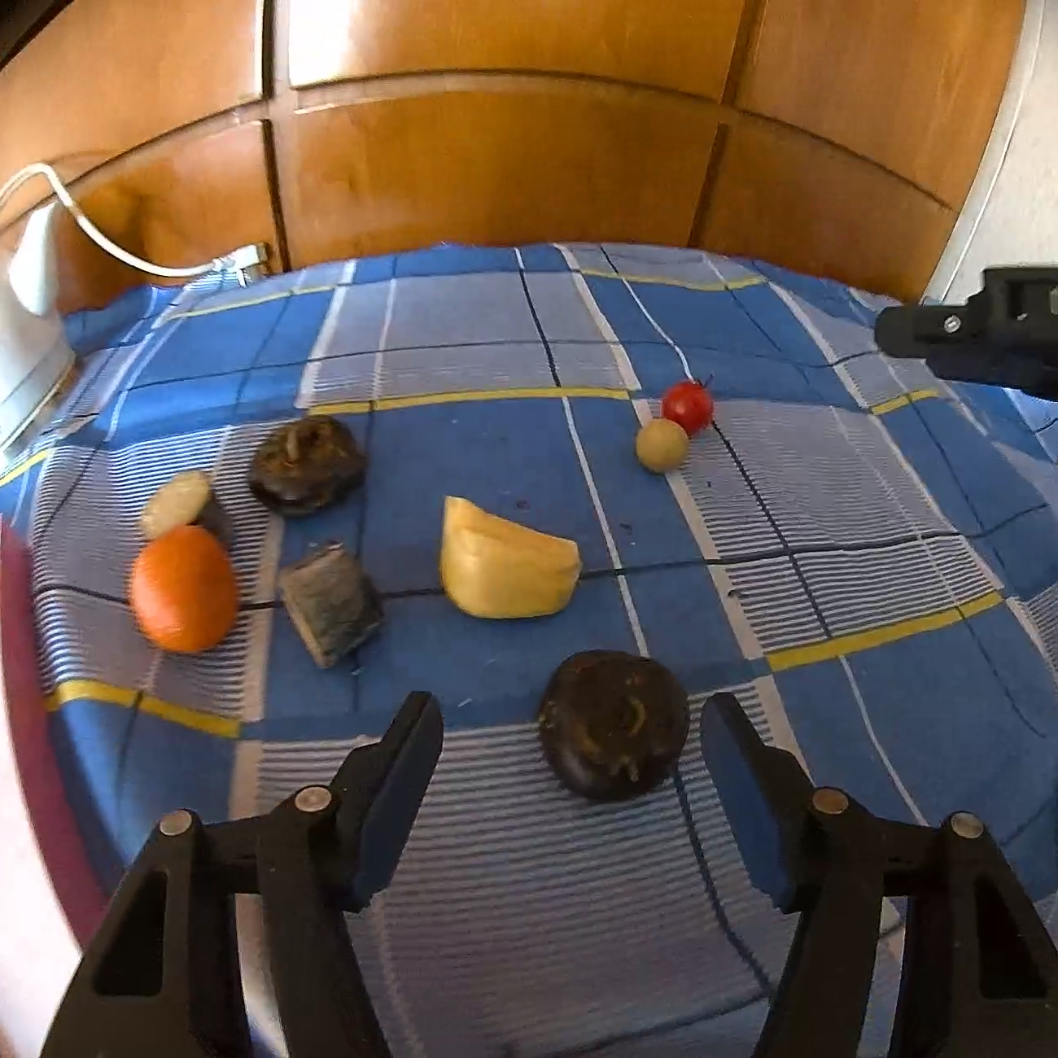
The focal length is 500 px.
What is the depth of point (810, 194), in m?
0.371
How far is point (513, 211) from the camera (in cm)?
35.5
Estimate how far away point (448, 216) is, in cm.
34.4
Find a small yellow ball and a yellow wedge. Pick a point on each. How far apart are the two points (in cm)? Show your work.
Small yellow ball: at (662, 444), depth ≈ 21.0 cm
Yellow wedge: at (508, 570), depth ≈ 15.3 cm
Gap in the image plane ≈ 8.0 cm
Depth gap = 21.0 - 15.3 = 5.7 cm
Straight-line distance = √(gap in the image plane² + depth gap²) = √(8.0² + 5.7²) = 9.8 cm
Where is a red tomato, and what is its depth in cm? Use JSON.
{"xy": [687, 406], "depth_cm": 22.6}
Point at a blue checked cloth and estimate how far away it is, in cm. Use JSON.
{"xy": [860, 652], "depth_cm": 17.5}
